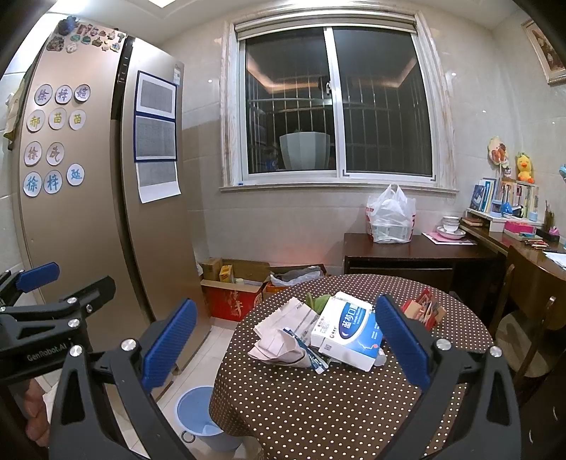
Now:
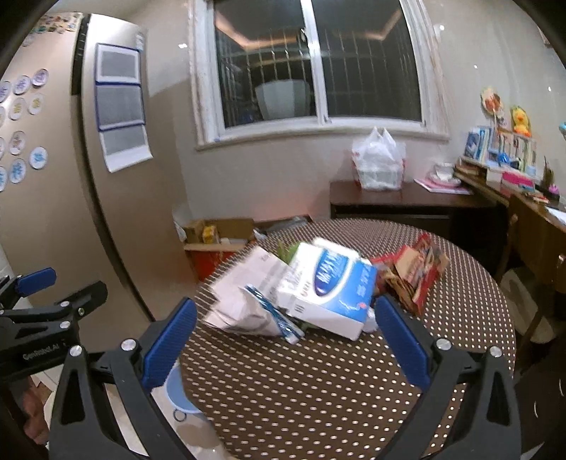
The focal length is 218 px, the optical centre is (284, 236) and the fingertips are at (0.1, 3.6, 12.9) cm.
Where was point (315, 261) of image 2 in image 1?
[341, 312]
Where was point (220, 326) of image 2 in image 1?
[261, 358]
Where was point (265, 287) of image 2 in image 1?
[298, 330]
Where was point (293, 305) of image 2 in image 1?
[323, 345]
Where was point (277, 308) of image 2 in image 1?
[308, 346]
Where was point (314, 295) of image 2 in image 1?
[339, 337]
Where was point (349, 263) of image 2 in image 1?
[366, 314]
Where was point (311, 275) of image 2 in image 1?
[337, 322]
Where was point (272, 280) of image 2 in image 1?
[305, 325]
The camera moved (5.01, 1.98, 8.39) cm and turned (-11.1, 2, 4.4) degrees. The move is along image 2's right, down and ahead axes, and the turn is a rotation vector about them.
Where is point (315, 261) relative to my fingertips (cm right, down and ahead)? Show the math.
Match in image 1: (341, 312)
Lens distortion: too large to triangulate
Estimated depth ≈ 30.8 cm
Right of the camera = (x - centre x) · depth / focal length = (315 - 284) · 30.8 / 218 = 4.4 cm
Down from the camera = (y - centre y) · depth / focal length = (261 - 236) · 30.8 / 218 = 3.5 cm
Offset = (right, down, depth) - fingertips = (4.4, 3.5, 30.8) - (0.1, 3.6, 12.9) = (4.3, -0.1, 17.9) cm
Is that point where the fingertips would close? no
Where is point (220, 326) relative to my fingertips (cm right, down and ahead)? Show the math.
Match in image 1: (261, 358)
Lens distortion: too large to triangulate
Estimated depth ≈ 26.1 cm
Right of the camera ≈ -8.5 cm
Down from the camera ≈ 11.8 cm
Offset = (right, down, depth) - fingertips = (-8.5, 11.8, 26.1) - (0.1, 3.6, 12.9) = (-8.6, 8.2, 13.2) cm
Is that point where the fingertips would close? no
